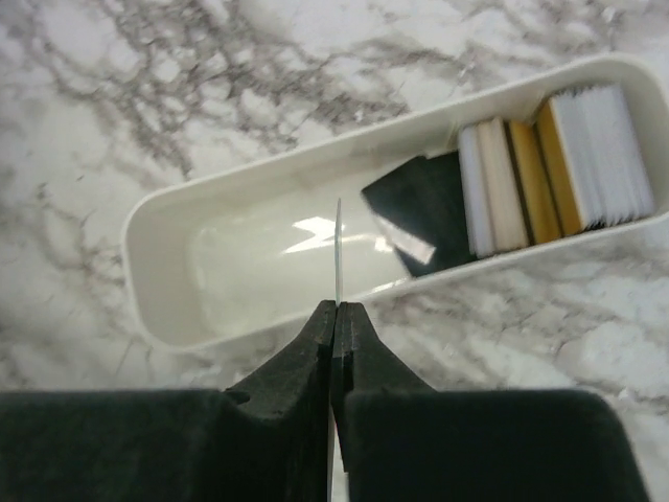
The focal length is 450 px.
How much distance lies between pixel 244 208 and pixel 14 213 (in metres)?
0.210

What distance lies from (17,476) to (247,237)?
334 millimetres

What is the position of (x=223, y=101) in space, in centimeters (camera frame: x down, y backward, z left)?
(-12.3, -38.0, 9.1)

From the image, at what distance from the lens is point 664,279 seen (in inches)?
11.89

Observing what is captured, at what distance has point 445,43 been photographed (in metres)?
0.351

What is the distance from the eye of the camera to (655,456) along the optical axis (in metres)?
0.290

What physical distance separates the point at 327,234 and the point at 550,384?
0.193 m

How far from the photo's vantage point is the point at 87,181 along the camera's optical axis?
0.393 m

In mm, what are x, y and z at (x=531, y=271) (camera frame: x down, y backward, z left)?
(15, -319, -143)

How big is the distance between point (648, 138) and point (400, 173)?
0.159m

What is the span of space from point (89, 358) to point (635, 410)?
412 mm

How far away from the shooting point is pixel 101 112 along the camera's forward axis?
39.9cm

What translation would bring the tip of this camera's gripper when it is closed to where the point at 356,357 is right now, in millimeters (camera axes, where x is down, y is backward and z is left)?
(3, 55, -2)

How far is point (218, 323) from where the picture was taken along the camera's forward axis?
35.7 cm

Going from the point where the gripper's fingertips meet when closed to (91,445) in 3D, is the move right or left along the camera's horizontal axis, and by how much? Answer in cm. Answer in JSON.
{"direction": "left", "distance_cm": 1.9}

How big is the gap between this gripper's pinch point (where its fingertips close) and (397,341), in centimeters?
19.3

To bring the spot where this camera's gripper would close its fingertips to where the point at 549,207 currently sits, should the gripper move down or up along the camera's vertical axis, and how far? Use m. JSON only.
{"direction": "up", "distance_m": 0.048}

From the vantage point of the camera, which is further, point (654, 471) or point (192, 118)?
point (192, 118)

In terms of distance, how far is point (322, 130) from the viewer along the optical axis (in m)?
0.361

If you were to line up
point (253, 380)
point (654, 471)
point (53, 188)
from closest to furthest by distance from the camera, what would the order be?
point (253, 380) < point (654, 471) < point (53, 188)

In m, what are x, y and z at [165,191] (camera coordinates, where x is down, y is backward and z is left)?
(-0.037, -0.290, 0.105)

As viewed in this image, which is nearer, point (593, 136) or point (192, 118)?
point (593, 136)

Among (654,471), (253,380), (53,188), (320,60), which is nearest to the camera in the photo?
(253,380)

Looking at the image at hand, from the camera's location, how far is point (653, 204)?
10.08 inches

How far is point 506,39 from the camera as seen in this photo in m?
0.343

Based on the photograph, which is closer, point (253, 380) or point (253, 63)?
point (253, 380)

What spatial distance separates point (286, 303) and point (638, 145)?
25.7 cm
